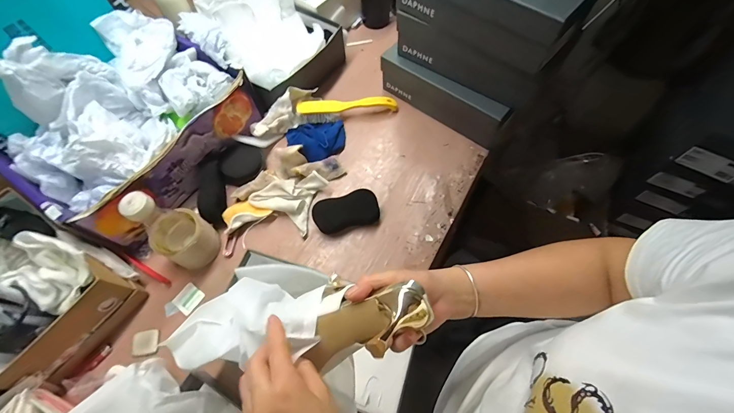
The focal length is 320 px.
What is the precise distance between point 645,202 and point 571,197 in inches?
6.53

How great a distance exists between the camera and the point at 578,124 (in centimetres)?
103.9

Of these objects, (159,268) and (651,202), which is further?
(651,202)

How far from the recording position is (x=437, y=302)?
1.116 feet

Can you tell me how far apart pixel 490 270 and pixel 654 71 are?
0.923 metres

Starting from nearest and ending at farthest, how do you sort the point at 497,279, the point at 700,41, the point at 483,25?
the point at 497,279 → the point at 483,25 → the point at 700,41

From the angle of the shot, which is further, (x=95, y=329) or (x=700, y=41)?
(x=700, y=41)

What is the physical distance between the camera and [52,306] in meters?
0.498

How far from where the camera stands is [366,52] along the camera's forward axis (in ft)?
2.690

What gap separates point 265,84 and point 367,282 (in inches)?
20.53

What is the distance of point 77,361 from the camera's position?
0.508 metres

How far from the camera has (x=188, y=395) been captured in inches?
17.40

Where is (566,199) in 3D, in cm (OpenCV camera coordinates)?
(60.0, -2.2, 95.0)

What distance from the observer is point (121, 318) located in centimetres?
54.7

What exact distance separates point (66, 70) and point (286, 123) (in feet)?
1.276

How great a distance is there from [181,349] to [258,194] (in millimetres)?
308

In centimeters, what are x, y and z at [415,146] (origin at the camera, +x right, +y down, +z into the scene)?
(10.9, -13.2, 70.0)

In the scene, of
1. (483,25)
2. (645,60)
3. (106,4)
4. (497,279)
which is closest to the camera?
(497,279)

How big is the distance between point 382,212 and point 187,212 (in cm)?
35.8

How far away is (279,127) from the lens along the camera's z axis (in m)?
0.705

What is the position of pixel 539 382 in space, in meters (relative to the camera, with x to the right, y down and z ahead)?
(0.145, 0.148, 0.265)

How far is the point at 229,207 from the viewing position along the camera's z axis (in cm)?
62.5

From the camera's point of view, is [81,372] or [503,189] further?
[503,189]
